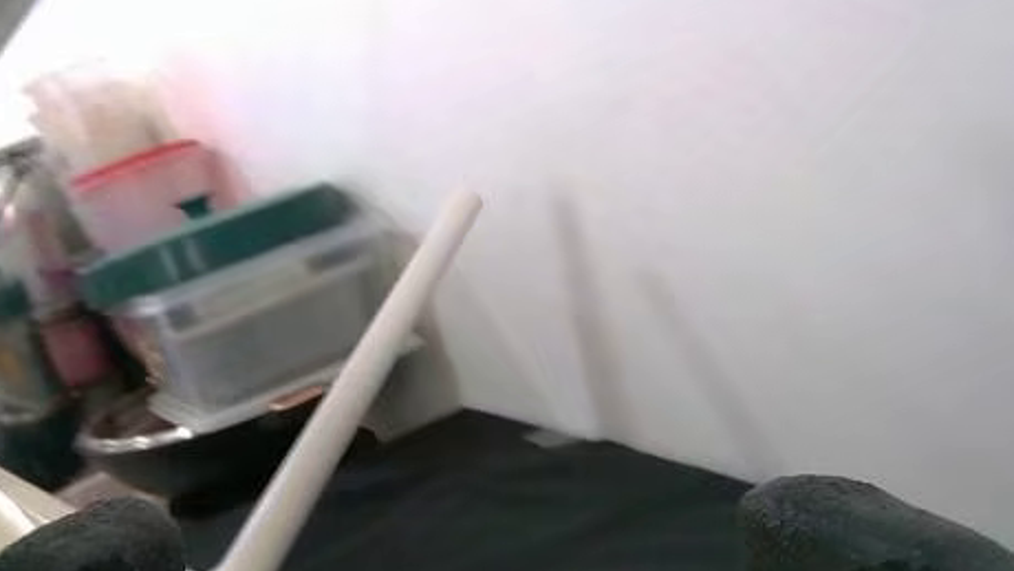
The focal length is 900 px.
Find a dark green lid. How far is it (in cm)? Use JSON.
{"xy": [239, 234], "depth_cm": 99.1}
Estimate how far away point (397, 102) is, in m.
0.909
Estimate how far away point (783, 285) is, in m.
0.602
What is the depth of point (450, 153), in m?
0.867
